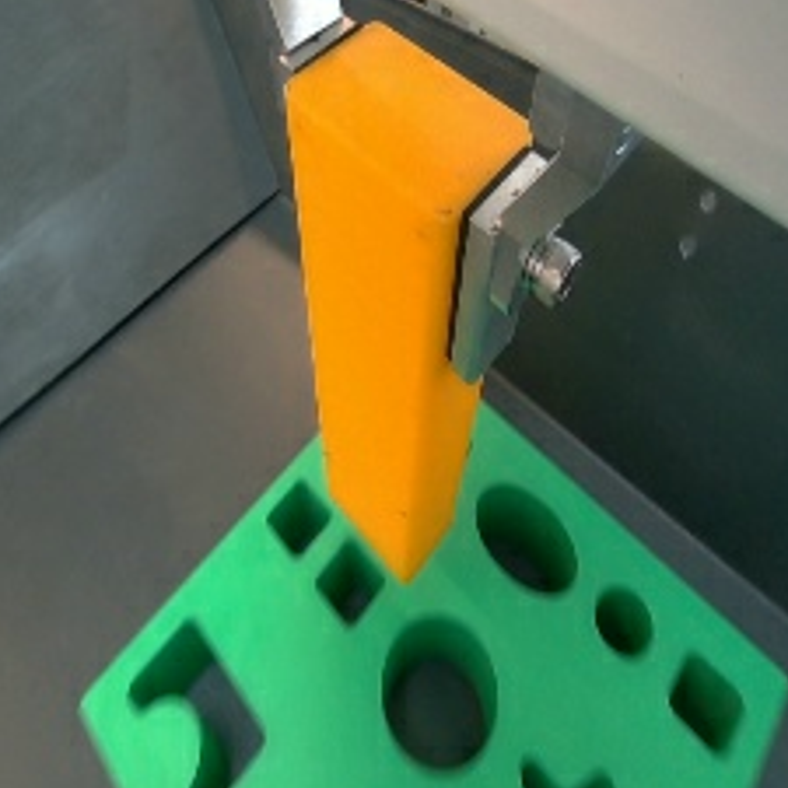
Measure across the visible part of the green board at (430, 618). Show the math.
Physical size ≈ 26.9 cm
Edges: (155, 618), (719, 618)
Size in pixels = 719 − 155 = 564 px
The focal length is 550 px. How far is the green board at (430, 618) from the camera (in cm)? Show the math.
Depth = focal length × physical size / size in pixels = 550 × 26.9 / 564 = 26.2 cm
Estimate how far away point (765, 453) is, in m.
0.283
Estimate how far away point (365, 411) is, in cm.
17.3
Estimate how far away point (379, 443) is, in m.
0.177
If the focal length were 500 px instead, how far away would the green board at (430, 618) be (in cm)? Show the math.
Depth = focal length × physical size / size in pixels = 500 × 26.9 / 564 = 23.8 cm
